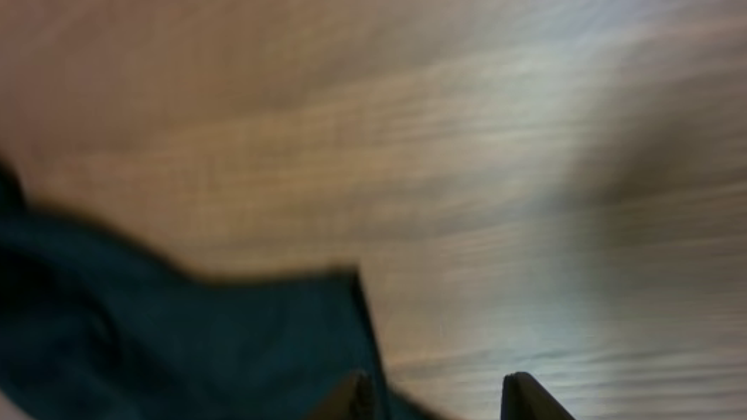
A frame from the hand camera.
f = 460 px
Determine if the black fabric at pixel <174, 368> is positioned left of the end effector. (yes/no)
Yes

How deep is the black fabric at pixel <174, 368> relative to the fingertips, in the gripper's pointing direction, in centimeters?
Approximately 21.3 centimeters.

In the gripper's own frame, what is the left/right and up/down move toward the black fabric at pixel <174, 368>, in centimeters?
Left: 21.2 centimeters; down: 18.5 centimeters.

